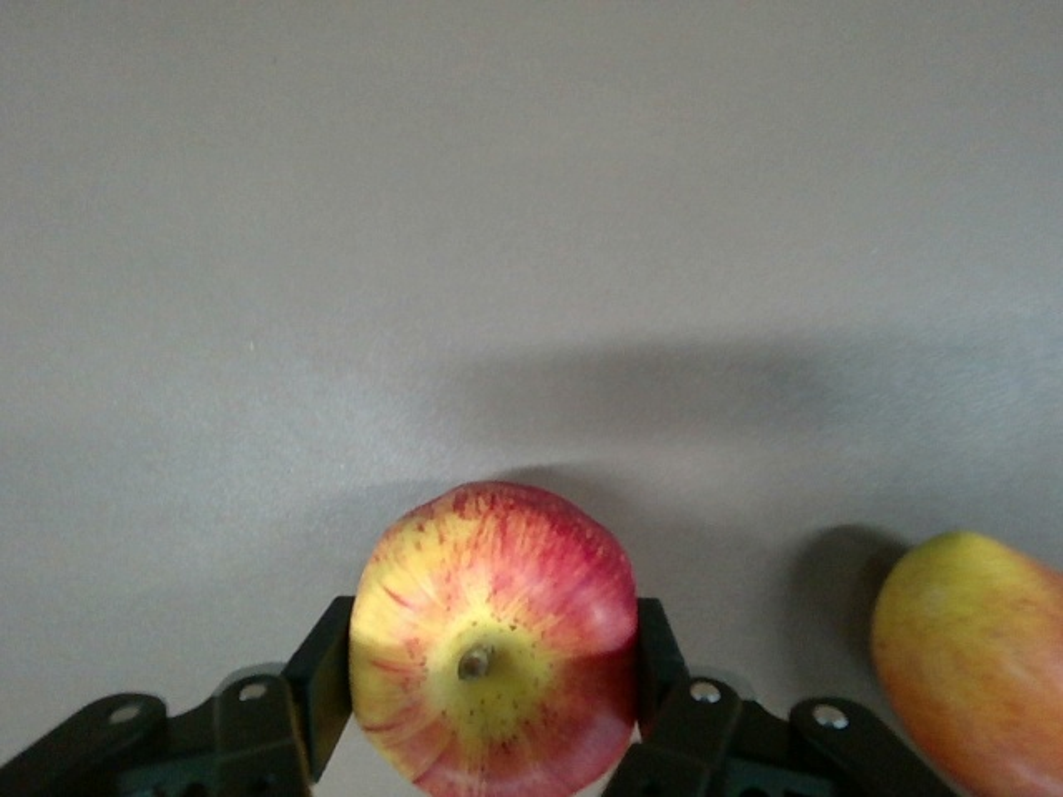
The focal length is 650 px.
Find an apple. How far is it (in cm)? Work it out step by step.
Location: (494, 640)
Opposite edges: (349, 640), (635, 640)
Apparent size = 635 - 349 = 286 px
Physical size ≈ 6.1 cm
Distance from the camera = focal length * physical size / apparent size = 650 * 6.1 / 286 = 13.9 cm
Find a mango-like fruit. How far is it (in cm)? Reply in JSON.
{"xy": [974, 664], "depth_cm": 15.3}
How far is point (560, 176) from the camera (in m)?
0.205
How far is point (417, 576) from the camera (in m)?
0.134
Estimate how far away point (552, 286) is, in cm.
20.4
